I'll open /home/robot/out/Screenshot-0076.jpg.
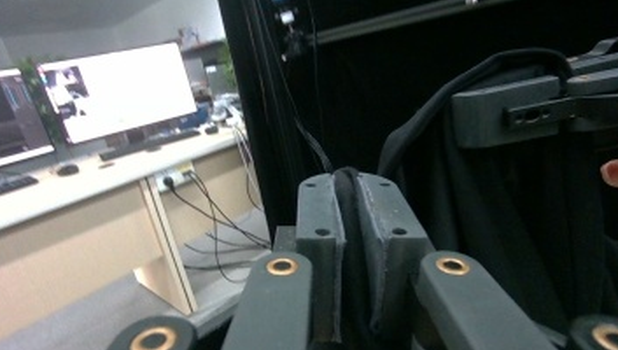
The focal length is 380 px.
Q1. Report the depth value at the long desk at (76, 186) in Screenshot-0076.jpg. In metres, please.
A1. 1.37 m or so.

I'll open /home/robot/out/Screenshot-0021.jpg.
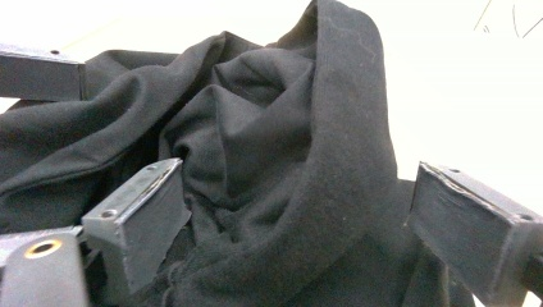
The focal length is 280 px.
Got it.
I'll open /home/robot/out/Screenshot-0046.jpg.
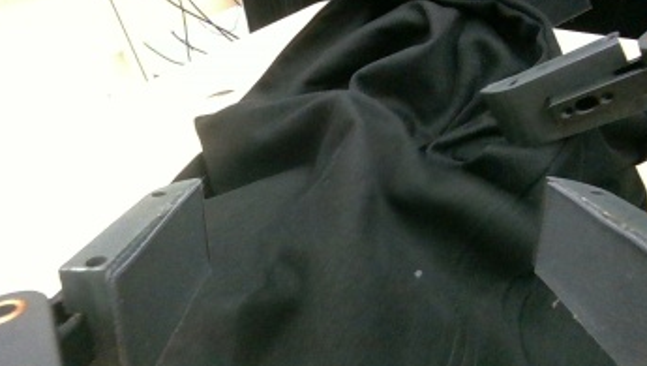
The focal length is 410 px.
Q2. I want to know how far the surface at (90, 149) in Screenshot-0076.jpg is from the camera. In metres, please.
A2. Estimated at 1.76 m.

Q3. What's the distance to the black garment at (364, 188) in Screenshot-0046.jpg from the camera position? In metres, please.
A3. 0.12 m or so.

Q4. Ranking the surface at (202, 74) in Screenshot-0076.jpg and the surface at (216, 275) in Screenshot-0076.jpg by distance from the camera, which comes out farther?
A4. The farther one is the surface at (202, 74) in Screenshot-0076.jpg.

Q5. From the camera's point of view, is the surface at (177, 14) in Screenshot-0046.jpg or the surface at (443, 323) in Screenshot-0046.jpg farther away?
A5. The surface at (177, 14) in Screenshot-0046.jpg lies farther out.

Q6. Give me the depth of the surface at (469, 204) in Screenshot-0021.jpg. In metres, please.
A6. 0.07 m.

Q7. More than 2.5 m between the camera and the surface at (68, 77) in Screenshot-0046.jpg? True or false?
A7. False

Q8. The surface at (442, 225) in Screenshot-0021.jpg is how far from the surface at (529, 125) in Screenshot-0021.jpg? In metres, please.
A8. That's roughly 0.22 m.

